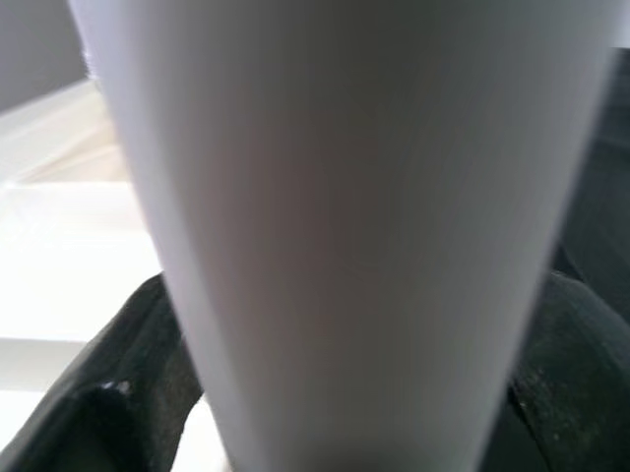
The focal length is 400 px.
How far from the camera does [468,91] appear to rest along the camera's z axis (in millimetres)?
42

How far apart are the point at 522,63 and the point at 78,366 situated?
7.0cm

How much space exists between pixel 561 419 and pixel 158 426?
65 mm

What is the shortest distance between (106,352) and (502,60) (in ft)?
0.212

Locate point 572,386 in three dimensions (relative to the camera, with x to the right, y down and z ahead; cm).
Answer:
(4.0, 2.4, 6.2)

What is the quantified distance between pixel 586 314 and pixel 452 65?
1.83 inches

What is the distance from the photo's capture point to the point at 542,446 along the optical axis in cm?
6.7

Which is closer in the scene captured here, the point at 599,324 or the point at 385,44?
the point at 385,44

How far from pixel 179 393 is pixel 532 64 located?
7.0cm

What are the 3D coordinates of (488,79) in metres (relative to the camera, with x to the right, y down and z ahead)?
(0.018, -0.016, 0.042)

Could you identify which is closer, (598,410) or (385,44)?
(385,44)

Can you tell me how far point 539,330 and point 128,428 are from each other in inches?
2.61

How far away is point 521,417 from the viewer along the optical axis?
7.1 cm

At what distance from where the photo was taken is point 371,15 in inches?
1.49

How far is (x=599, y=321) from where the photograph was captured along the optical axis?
0.061 metres

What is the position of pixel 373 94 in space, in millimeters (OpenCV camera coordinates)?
(6, -14, 40)

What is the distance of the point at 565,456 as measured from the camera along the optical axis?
6.3 cm

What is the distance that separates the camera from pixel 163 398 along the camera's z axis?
6.3cm

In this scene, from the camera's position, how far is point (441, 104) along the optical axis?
42 mm

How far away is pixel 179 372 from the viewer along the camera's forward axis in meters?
0.067
